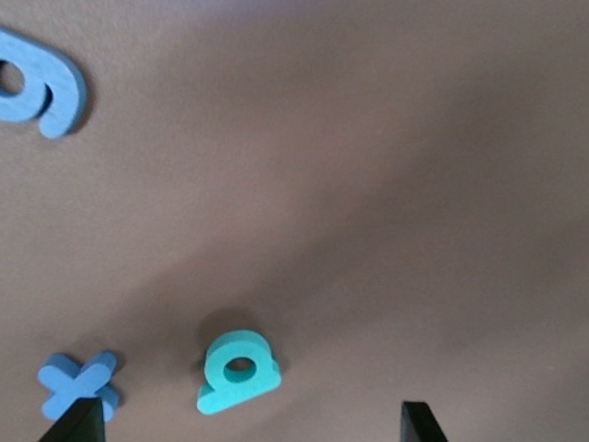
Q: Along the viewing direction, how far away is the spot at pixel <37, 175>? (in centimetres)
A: The spot at pixel <37, 175> sits about 15.8 centimetres away.
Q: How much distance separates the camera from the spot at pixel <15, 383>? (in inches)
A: Roughly 7.1 inches from the viewpoint.
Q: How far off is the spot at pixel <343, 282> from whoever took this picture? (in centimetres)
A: Approximately 18.1 centimetres.
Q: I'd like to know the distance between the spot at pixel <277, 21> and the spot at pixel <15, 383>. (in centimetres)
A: It's about 15.3 centimetres.
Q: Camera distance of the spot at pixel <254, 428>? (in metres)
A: 0.197 metres from the camera.
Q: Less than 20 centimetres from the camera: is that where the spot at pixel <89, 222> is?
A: Yep
